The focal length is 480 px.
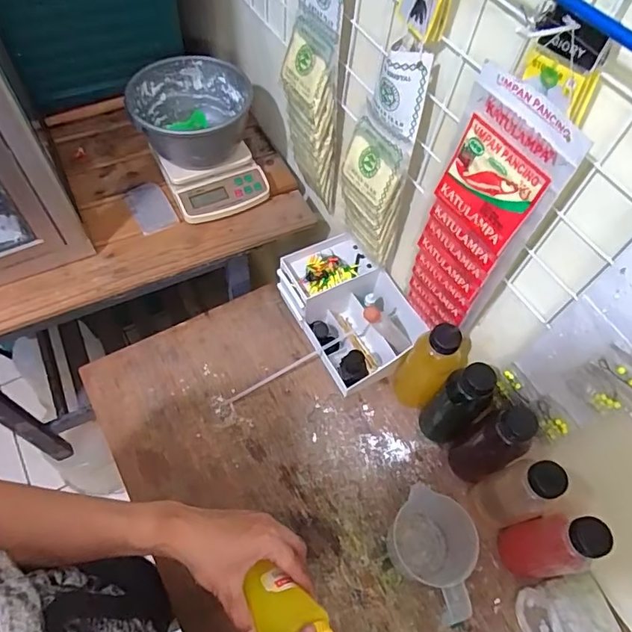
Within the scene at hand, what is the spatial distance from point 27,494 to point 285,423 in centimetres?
38.3

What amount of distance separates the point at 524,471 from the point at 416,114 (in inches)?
17.00

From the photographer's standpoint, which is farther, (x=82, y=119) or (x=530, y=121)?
(x=82, y=119)

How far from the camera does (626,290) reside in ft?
1.30

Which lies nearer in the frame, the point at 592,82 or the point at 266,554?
the point at 592,82

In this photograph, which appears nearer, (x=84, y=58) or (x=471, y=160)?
(x=471, y=160)

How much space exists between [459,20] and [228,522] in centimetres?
53.5

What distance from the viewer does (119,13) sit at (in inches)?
32.87

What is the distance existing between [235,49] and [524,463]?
1.02m

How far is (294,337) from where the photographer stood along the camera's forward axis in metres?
0.82

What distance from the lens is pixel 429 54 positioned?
0.49 metres

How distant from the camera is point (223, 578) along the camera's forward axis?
460 mm

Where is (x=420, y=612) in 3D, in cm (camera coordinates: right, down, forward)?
(13.6, 38.6, 62.7)

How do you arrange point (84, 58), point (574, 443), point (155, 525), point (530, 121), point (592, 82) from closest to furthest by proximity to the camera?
point (592, 82)
point (530, 121)
point (155, 525)
point (574, 443)
point (84, 58)

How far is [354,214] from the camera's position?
0.71 metres

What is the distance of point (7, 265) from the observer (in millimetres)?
730

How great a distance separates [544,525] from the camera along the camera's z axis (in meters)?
0.57

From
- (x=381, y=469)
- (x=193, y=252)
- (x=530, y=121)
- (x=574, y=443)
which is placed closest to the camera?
(x=530, y=121)

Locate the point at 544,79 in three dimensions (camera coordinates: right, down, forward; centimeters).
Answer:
(18.1, -18.7, 38.0)

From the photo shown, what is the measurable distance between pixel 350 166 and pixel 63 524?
510 millimetres

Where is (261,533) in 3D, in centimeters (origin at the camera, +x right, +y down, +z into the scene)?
(-5.4, 21.5, 47.6)

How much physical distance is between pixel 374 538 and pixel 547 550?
220 millimetres

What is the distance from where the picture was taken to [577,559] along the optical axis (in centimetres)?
54.1
